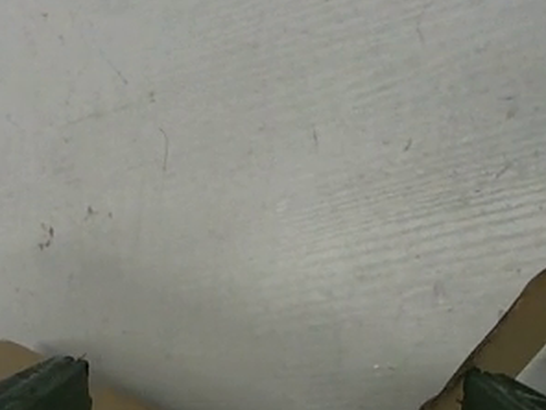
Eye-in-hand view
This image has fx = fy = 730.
Input: Could you figure out which of point [56, 386] and point [115, 392] is farther away?
Output: point [115, 392]
Input: What depth does the camera see point [439, 314] at?
Output: ~243 mm
Input: In this picture, how far from the camera is point [176, 128]?
Output: ~299 mm
Input: Next, the distance between point [115, 392] and point [56, 386].
Output: ~189 mm
Input: Need the closer of point [473, 198] and point [270, 178] to the camera.
Output: point [473, 198]
Input: Give me the depth of point [281, 157].
Output: ~275 mm
Input: What is the true 3D distance from point [270, 178] to point [176, 128]?
Output: ~50 mm
